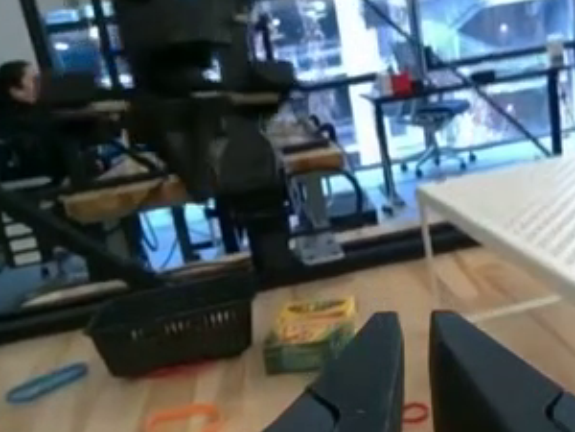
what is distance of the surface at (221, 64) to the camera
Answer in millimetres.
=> About 473 millimetres from the camera.
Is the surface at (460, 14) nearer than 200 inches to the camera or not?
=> Yes.
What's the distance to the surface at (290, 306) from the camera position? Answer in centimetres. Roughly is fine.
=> Its depth is about 62 centimetres.
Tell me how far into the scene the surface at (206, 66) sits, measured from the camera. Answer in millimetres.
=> The surface at (206, 66) sits about 466 millimetres away.
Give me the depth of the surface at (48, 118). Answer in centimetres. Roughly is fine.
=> 44 centimetres from the camera.
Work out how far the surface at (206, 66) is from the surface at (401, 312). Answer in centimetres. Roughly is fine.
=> I get 31 centimetres.
